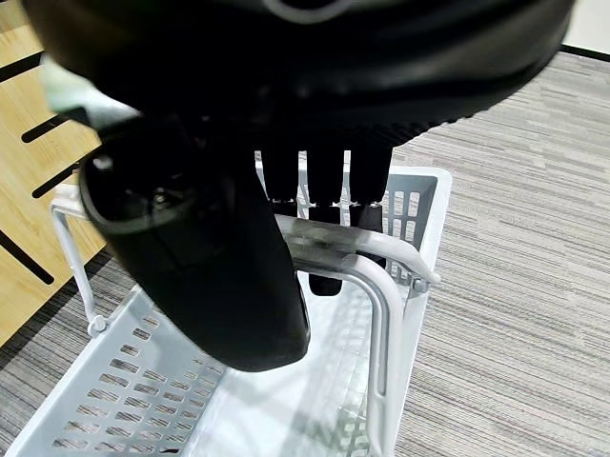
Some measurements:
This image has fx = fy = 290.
depth to pixel (101, 156)	58 millimeters.
pixel (420, 358) z distance from camera	611 millimeters.
camera depth of pixel (28, 263)	524 millimeters.
